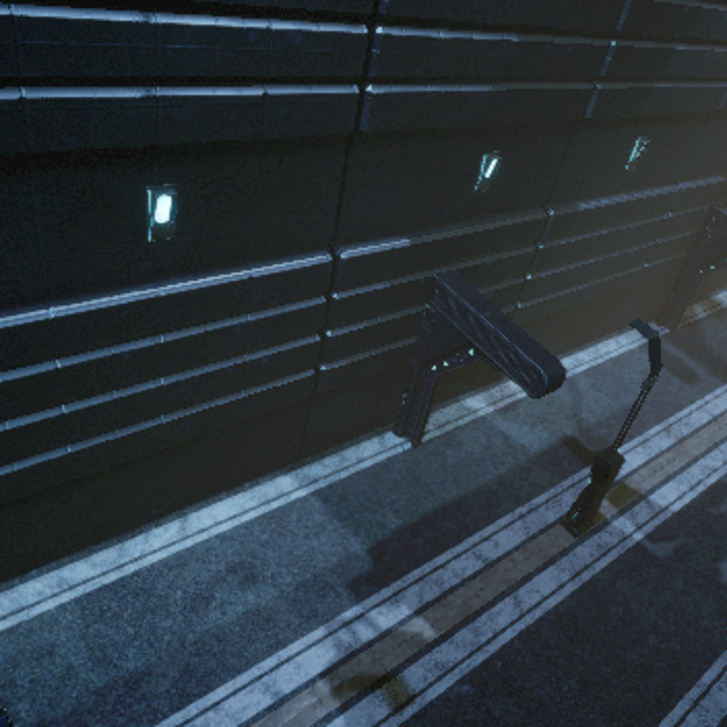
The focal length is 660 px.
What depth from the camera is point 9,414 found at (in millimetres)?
10747

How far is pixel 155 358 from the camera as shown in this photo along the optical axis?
11.5 meters

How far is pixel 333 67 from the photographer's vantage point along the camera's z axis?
9690 millimetres

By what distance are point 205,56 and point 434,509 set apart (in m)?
10.9

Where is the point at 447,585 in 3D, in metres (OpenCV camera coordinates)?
(1.87, 4.60, 14.35)

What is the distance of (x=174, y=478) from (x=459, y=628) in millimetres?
6422

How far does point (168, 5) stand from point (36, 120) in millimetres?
2109

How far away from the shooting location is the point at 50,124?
327 inches

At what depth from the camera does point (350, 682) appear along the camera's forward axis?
41.5 feet

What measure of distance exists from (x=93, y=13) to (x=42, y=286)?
3843mm

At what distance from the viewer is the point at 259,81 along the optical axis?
948cm

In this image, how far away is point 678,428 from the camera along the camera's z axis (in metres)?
19.0

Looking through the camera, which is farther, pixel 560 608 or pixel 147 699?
pixel 560 608

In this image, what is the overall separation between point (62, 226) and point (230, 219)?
93.3 inches

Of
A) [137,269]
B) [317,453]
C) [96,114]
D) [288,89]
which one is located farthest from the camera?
[317,453]

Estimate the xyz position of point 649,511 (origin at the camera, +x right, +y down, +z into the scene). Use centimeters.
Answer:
(739, 375, 1650)

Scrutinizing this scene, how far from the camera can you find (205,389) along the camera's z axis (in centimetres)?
1265

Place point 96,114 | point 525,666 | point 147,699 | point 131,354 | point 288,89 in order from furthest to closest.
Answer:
point 525,666
point 147,699
point 131,354
point 288,89
point 96,114

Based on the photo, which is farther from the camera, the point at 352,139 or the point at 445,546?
the point at 445,546

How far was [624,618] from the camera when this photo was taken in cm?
1419

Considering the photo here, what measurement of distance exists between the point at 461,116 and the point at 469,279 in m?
4.33

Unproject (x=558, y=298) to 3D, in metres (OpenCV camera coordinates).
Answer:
(5.59, -1.88, 18.04)

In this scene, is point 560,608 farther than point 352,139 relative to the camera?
Yes
